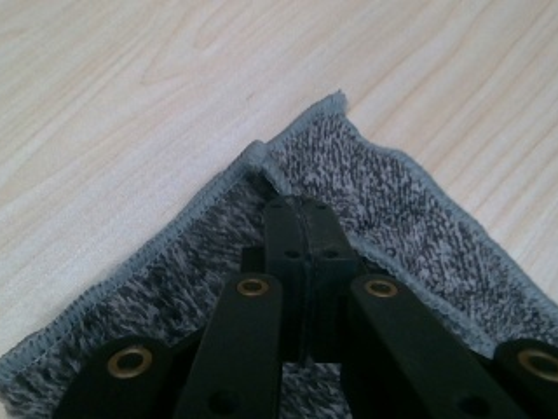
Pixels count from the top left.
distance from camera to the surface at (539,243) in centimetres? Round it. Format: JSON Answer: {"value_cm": 14}
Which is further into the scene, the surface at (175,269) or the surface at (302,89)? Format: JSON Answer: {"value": "surface at (302,89)"}
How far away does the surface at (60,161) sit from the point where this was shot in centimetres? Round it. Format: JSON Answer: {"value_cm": 13}
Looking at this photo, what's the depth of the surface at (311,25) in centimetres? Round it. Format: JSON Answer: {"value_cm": 16}
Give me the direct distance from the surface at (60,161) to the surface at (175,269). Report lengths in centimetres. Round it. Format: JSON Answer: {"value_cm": 7}
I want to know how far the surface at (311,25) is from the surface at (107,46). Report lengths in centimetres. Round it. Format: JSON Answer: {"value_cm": 8}
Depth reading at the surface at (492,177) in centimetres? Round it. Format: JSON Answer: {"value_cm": 15}
